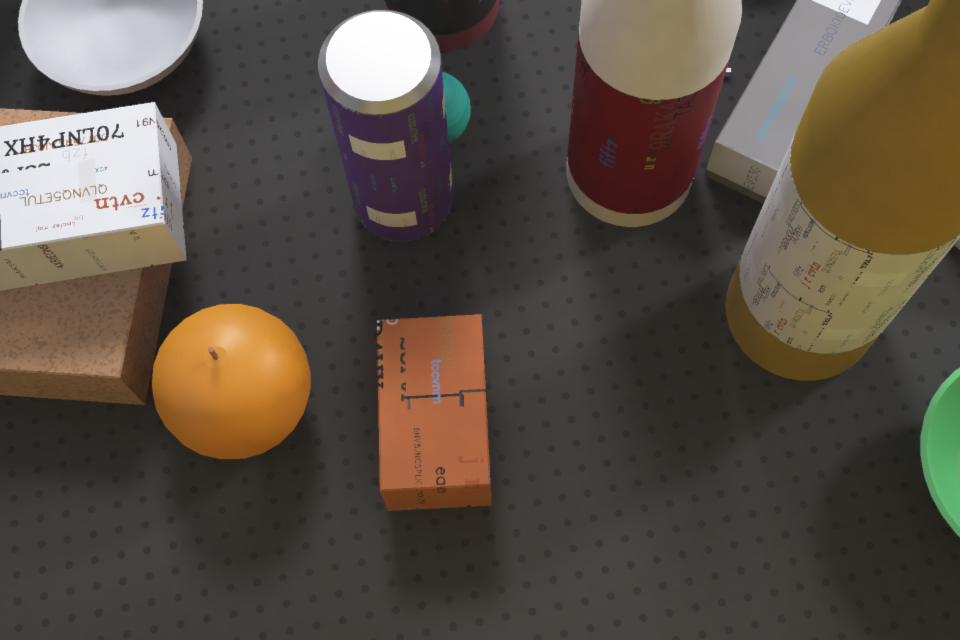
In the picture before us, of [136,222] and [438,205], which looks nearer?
[136,222]

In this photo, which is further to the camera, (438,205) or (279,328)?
(438,205)

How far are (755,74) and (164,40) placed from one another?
0.326 metres

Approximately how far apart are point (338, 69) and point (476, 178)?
5.76 inches

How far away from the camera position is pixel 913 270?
1.539 ft

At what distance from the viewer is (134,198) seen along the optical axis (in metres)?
0.543

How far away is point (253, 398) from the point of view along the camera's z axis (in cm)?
53.1

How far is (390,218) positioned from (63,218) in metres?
0.155

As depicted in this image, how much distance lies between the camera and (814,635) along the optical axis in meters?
0.546

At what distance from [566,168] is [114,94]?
24.5 centimetres

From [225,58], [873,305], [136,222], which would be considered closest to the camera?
[873,305]

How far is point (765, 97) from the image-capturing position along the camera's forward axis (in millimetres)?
609

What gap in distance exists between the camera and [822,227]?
1.502 ft

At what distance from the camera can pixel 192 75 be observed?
66.5 centimetres

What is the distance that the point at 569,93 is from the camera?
0.655 m

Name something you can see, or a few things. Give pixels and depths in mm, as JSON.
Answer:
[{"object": "bowl", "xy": [108, 41], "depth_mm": 670}]

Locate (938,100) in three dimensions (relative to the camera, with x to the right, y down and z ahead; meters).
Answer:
(0.149, -0.071, 0.387)

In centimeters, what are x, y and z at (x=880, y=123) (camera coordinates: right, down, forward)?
(13.6, -6.7, 40.4)
